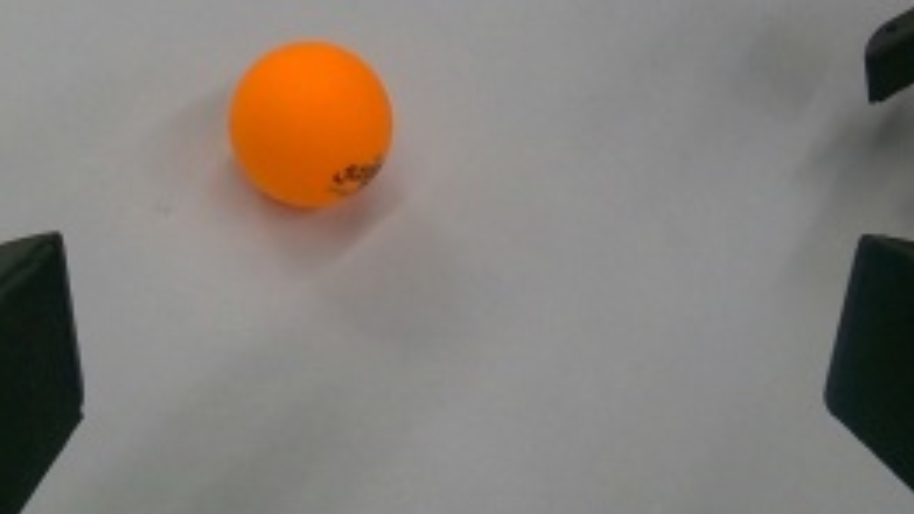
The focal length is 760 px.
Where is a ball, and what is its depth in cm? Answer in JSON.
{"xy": [313, 124], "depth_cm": 17.3}
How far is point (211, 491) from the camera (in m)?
0.16
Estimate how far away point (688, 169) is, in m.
0.24
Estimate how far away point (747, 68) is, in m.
0.27
